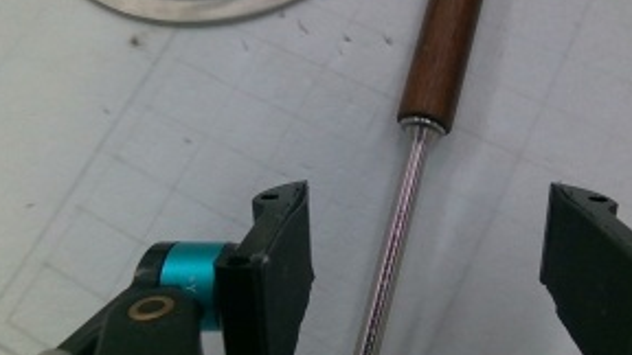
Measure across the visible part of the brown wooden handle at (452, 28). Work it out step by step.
Physical size ≈ 1.5 cm
Endpoints: (425, 21), (472, 33)
Size in the image = √((472 − 425)² + (33 − 21)²) = 49 px
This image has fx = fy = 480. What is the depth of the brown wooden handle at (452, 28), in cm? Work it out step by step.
Depth = focal length × physical size / size in the image = 480 × 1.5 / 49 = 14.7 cm
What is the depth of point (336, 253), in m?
0.15
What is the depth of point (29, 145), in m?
0.16
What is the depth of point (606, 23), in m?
0.16
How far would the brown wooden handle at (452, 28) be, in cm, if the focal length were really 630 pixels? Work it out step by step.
Depth = focal length × physical size / size in the image = 630 × 1.5 / 49 = 19.3 cm
